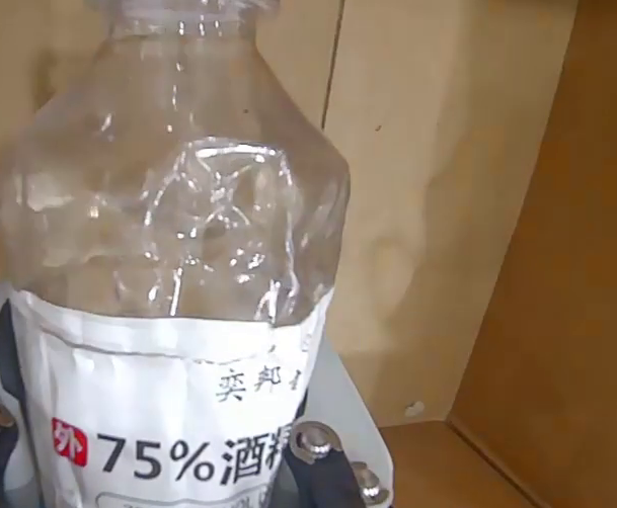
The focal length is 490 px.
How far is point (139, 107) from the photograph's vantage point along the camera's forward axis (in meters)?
0.073

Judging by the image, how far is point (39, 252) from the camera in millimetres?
68

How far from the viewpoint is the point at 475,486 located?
25.7 cm

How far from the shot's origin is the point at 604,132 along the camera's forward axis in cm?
23.7

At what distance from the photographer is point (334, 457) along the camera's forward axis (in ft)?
0.305

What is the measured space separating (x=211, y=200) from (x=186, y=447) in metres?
0.040

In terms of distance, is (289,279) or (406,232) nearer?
(289,279)

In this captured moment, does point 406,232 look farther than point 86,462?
Yes

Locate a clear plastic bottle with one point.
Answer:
(180, 212)

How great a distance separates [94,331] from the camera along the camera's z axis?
67 millimetres

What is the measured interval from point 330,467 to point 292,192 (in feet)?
0.166

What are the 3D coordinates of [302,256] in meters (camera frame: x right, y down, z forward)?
(-0.001, 0.000, 0.082)

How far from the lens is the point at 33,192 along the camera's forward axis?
0.068 metres

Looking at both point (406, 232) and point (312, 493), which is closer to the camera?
point (312, 493)

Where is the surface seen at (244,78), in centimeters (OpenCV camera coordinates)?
(-1.0, -2.8, 8.2)

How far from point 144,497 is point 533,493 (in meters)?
0.239

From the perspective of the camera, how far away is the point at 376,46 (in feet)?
0.691

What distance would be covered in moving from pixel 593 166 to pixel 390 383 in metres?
0.133
